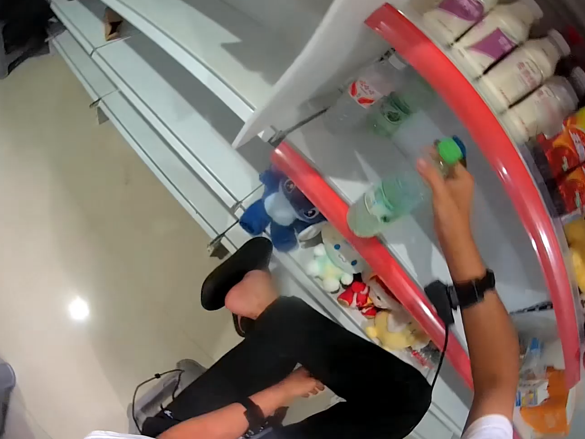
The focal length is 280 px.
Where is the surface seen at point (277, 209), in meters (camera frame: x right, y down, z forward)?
(-0.037, -0.024, 0.700)

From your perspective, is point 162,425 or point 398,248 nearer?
point 162,425

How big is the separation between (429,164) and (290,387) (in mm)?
448

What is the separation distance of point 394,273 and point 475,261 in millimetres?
237

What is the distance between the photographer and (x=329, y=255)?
0.701 metres

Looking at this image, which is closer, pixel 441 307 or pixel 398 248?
pixel 441 307

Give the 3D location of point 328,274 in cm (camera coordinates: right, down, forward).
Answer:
(9.6, 14.7, 73.7)

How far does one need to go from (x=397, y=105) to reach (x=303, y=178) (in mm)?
288

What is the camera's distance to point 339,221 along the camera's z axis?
534 mm

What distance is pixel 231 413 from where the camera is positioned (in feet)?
1.199

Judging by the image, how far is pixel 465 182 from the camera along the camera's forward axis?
32.6cm

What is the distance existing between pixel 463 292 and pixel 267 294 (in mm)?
382

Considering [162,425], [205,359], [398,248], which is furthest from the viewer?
[205,359]

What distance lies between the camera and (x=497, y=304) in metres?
0.289

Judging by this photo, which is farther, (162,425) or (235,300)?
(235,300)

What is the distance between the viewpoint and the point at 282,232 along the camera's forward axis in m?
0.760

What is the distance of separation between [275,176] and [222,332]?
2.148ft

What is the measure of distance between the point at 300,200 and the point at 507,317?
0.490 metres

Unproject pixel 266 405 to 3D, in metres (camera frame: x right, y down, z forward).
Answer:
(-0.044, 0.333, 0.419)

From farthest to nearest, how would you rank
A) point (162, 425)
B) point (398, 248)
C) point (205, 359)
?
point (205, 359) → point (398, 248) → point (162, 425)

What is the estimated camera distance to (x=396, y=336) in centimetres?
69.3

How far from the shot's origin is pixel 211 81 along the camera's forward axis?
1.631 feet

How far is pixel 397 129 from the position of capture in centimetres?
64.9
